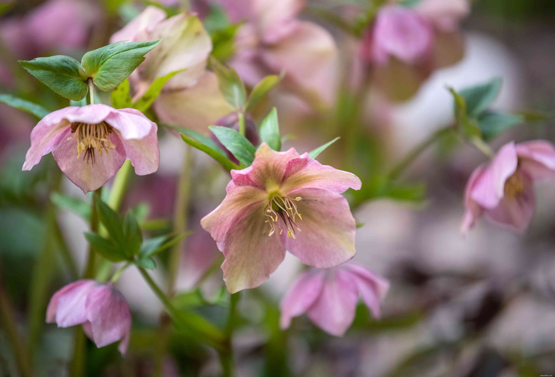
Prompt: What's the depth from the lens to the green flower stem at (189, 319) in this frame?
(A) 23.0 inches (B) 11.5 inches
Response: (B) 11.5 inches

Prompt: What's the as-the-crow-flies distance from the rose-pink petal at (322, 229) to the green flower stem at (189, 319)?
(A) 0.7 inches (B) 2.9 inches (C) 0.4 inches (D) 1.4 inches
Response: (B) 2.9 inches

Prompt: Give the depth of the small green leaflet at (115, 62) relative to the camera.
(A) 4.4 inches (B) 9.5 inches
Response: (B) 9.5 inches

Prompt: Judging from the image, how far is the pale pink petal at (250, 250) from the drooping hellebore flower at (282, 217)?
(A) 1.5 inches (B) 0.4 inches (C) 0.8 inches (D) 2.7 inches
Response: (C) 0.8 inches

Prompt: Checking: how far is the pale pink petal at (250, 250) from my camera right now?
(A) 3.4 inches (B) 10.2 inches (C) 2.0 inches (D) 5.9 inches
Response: (B) 10.2 inches

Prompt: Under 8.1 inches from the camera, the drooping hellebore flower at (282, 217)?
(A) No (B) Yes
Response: (A) No

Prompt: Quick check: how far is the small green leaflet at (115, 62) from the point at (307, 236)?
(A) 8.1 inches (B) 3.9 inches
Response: (B) 3.9 inches

